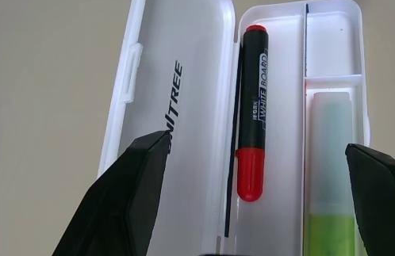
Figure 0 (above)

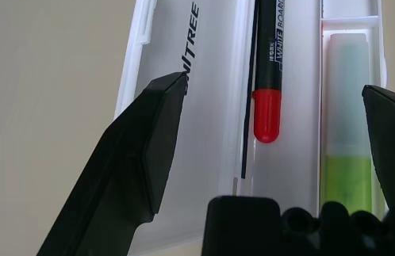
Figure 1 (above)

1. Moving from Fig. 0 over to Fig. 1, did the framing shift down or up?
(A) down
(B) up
(A) down
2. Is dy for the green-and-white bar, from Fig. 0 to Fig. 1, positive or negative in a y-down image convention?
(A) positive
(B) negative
(B) negative
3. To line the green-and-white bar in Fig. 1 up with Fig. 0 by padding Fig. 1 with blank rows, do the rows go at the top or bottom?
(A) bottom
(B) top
(B) top
